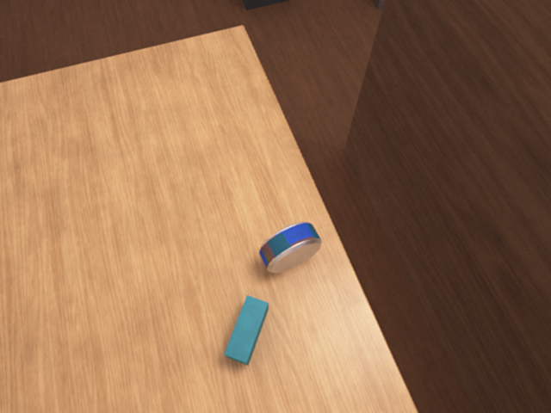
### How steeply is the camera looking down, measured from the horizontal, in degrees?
64

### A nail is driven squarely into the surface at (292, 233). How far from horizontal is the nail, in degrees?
87

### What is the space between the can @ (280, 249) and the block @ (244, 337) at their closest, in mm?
42

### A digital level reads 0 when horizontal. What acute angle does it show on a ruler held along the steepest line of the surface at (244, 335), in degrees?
0

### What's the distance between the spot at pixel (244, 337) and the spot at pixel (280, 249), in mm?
121

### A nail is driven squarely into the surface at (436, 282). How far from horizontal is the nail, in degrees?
0

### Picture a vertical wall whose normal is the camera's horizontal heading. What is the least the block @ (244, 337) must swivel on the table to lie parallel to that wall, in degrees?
70

